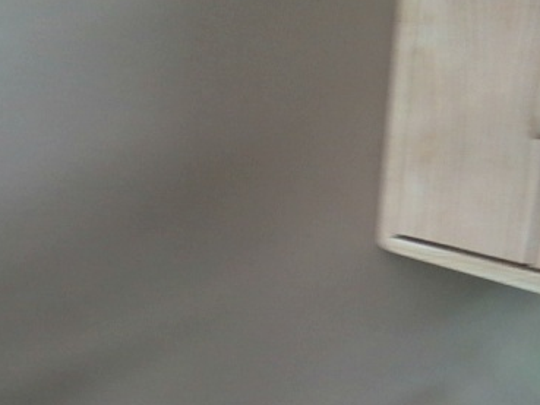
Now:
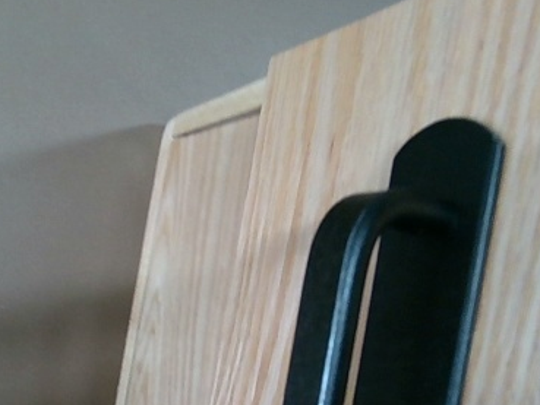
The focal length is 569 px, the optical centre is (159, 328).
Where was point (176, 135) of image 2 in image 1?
out of view
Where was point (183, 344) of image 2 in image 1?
[472, 10]
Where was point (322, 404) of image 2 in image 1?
out of view
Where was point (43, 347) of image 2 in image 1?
[348, 50]
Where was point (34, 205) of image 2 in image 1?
out of view
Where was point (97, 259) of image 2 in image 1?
out of view
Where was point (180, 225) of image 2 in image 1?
out of view
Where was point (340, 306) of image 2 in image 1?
out of view
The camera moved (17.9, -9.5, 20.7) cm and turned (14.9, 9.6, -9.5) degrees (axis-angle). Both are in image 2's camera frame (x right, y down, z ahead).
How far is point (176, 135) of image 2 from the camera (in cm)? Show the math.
Match in image 1: out of view, so can't triangulate
Depth ≈ 35.5 cm
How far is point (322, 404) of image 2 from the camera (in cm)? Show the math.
Match in image 1: out of view, so can't triangulate
Depth ≈ 11.3 cm
